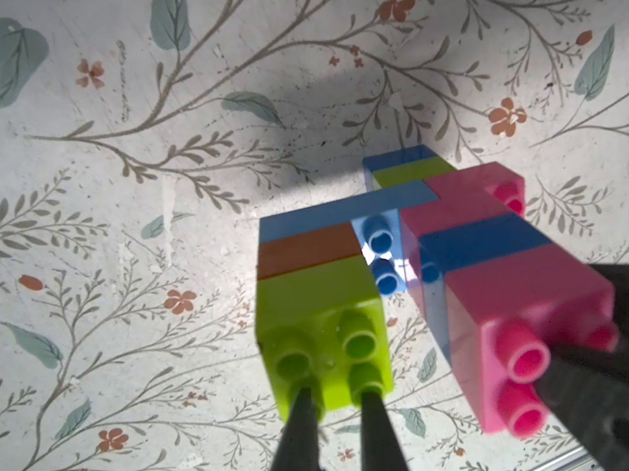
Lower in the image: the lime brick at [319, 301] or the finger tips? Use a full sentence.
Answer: In the image, the finger tips appear lower than the lime brick at [319, 301].
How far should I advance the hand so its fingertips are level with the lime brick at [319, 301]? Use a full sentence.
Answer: Looking down the gripper's axis, the fingertips are behind the lime brick at [319, 301] by 0.013 meters.
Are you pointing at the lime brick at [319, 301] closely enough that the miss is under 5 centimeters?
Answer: yes
